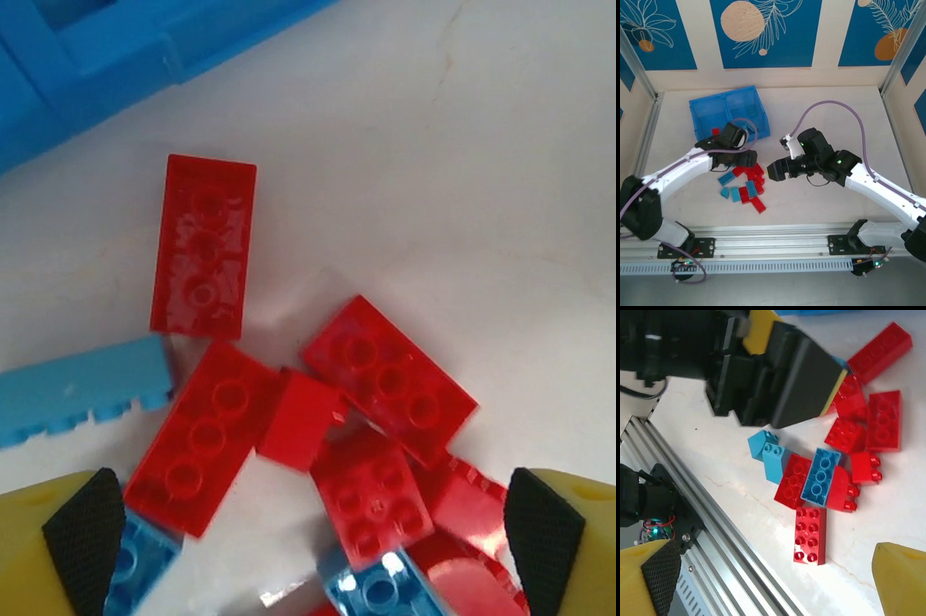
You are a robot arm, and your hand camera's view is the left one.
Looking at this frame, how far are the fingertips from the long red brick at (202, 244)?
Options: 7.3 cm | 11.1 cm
11.1 cm
